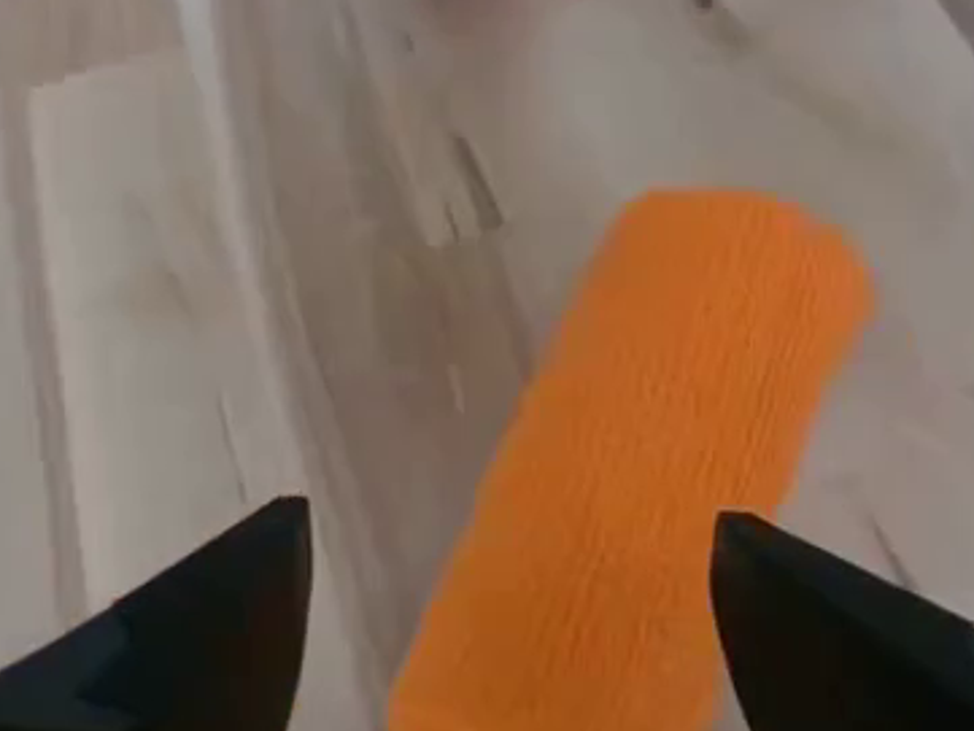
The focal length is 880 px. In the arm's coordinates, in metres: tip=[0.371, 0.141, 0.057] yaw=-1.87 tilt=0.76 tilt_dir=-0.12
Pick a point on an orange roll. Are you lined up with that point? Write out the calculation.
Orange roll: at (554, 697)
Where the gripper would land, going straight down: (532, 569)
Error right in the image ≈ 0.002 m
Error up in the image ≈ -0.017 m
Image right, in the arm's axes = (cos(yaw), sin(yaw)) = (cos(-1.87), sin(-1.87)) = (-0.295, -0.956)
Image up, in the arm's axes = (-sin(yaw), cos(yaw)) = (0.956, -0.295)
Move = error right · image right + error up · image up = 0.002 · (-0.295, -0.956) + (-0.017) · (0.956, -0.295) = (-0.017, 0.003) m
Target = tip + move = (0.371, 0.141) + (-0.017, 0.003) = (0.354, 0.144) m
Length of the move = √((-0.017)² + 0.003²) = 0.017 m
Lined up (within 0.02 m)? 0.017 < 0.02, so yes
